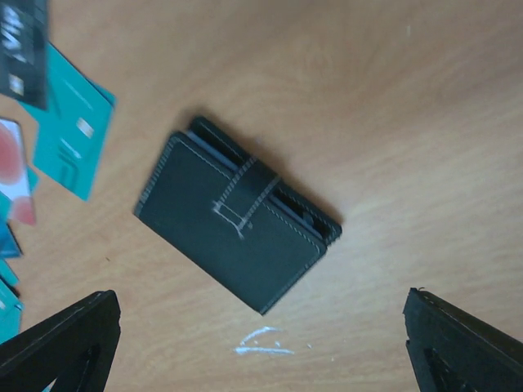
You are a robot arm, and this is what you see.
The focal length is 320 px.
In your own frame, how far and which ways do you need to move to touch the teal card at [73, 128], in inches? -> left: 5.0 inches; up: 0.7 inches; forward: 5.5 inches
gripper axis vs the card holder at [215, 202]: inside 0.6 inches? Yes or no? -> no
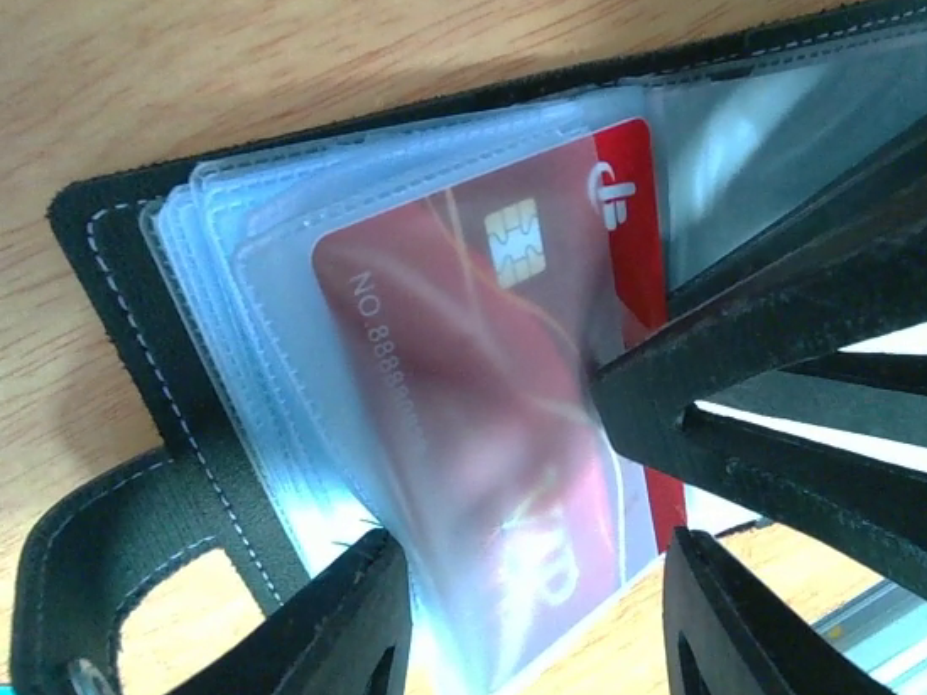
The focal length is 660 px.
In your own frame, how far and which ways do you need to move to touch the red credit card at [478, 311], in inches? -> left: 0.3 inches; up: 1.3 inches; forward: 0.6 inches
